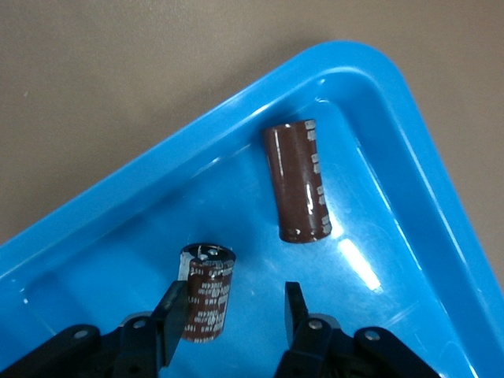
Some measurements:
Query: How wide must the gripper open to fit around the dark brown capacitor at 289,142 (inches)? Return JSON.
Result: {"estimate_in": 0.9}
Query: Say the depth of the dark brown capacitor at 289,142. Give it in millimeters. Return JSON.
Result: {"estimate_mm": 145}
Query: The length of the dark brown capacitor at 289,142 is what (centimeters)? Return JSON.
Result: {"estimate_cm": 6.0}
